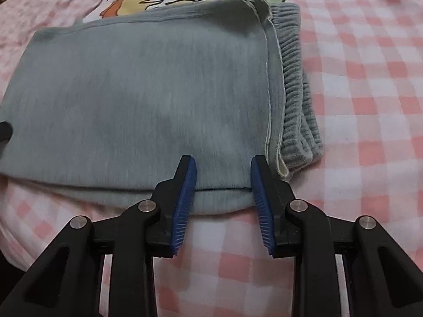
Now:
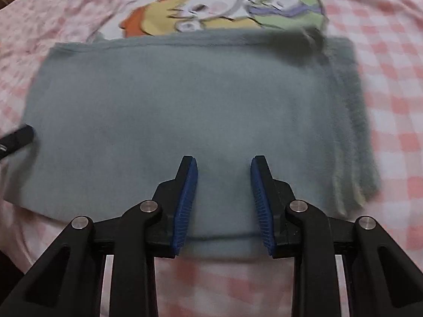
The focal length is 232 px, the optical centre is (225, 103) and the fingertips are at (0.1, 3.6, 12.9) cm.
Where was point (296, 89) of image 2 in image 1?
[239, 57]
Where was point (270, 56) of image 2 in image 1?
[217, 27]
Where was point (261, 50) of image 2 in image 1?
[208, 21]
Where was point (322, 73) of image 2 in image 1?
[265, 38]
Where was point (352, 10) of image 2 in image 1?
out of view
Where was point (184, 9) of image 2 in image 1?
out of view
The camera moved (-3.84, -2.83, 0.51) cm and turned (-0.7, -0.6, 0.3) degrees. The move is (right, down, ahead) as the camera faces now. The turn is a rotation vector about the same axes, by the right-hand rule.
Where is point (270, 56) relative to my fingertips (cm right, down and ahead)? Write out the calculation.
Match in image 1: (217, 27)
Lens distortion: small
Corrected for the turn = (217, 27) rotated by (0.7, 0.6, -0.3) degrees = (219, 24)
Shift in x = 219 - 270 = -51 px
Pixels from centre = 219 - 225 = -6 px
Depth = (focal length * move right - pixels from centre * move ahead) / shift = (232 * (-3.84) - (-6) * 0.51) / (-51) = (-890.88 - (-3.06)) / (-51) = -887.82 / (-51) = 17.4 cm
Right of the camera = (x - centre x) * depth / focal length = (270 - 225) * 17.4 / 232 = 3.4 cm
Down from the camera = (y - centre y) * depth / focal length = (56 - 103) * 17.4 / 232 = -3.5 cm
From the fingertips = (right, down, depth) - fingertips = (3.4, -3.5, 17.4) - (0.1, 3.6, 12.9) = (3.3, -7.1, 4.5) cm
If I closed now, would that point be between the fingertips? no
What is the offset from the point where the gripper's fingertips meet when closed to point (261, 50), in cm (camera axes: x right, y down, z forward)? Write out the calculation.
Match in image 1: (208, 21)
Lens distortion: small
Corrected for the turn = (208, 21) rotated by (0.7, 0.6, -0.3) degrees = (210, 18)
Shift in x = 210 - 261 = -51 px
Pixels from centre = 210 - 225 = -15 px
Depth = (focal length * move right - pixels from centre * move ahead) / shift = (232 * (-3.84) - (-15) * 0.51) / (-51) = (-890.88 - (-7.65)) / (-51) = -883.23 / (-51) = 17.3 cm
Right of the camera ≈ 2.8 cm
Down from the camera ≈ -4.1 cm
From the fingertips = (right, down, depth) - fingertips = (2.8, -4.1, 17.3) - (0.1, 3.6, 12.9) = (2.7, -7.7, 4.4) cm
If I closed now, would that point be between the fingertips? no
